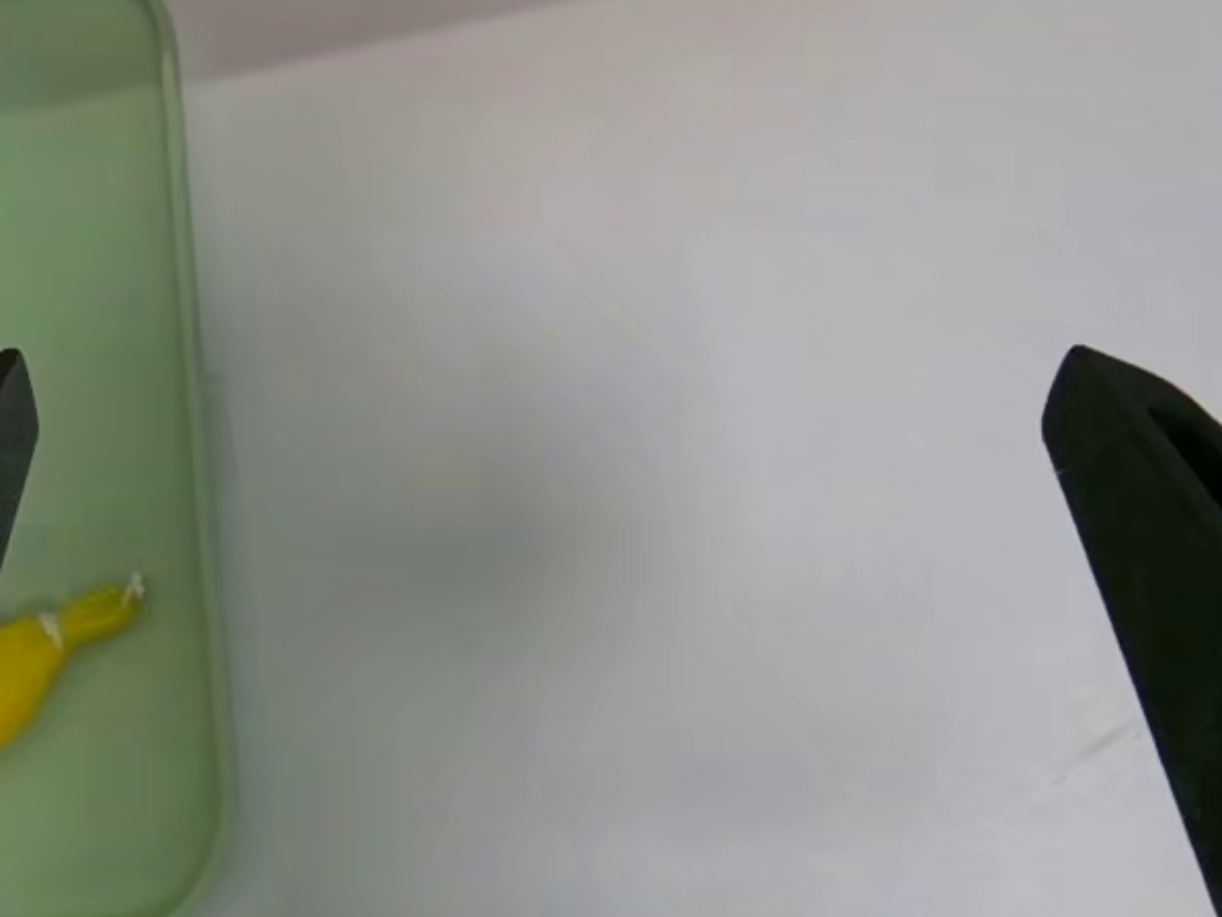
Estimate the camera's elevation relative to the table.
32.8 cm.
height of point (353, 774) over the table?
0.0 cm.
